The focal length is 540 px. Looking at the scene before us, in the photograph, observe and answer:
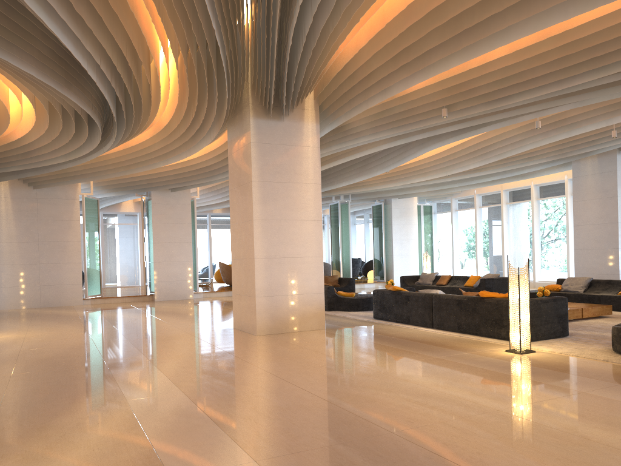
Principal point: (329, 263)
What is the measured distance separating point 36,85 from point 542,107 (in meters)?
7.65

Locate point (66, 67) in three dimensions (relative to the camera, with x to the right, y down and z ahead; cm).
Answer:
(-340, -255, 696)

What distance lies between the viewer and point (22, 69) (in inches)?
244

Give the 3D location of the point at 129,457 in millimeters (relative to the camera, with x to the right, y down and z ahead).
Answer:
(-1265, 1223, 3407)

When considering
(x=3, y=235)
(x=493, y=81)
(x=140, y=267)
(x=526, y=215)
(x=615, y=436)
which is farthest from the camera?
(x=140, y=267)

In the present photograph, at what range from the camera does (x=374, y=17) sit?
6.54 m

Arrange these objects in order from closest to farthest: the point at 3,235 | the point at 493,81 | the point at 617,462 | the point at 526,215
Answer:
the point at 617,462
the point at 493,81
the point at 3,235
the point at 526,215

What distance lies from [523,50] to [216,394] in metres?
5.98

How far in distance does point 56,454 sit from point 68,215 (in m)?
14.5

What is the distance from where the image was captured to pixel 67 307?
1582 cm

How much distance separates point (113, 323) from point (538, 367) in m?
8.70

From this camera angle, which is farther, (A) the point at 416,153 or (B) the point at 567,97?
(A) the point at 416,153

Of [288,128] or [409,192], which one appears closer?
[288,128]

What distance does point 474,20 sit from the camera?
18.8 ft

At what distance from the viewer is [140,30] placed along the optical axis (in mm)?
6918

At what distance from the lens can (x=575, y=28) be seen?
6651mm

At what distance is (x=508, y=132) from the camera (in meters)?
11.8

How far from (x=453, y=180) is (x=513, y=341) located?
39.6 feet

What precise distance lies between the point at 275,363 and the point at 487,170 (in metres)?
11.2

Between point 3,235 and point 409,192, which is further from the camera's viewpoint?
point 409,192

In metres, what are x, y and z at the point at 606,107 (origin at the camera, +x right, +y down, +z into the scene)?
(4.93, -2.78, 9.56)

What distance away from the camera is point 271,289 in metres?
8.83

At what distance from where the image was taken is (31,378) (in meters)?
5.87
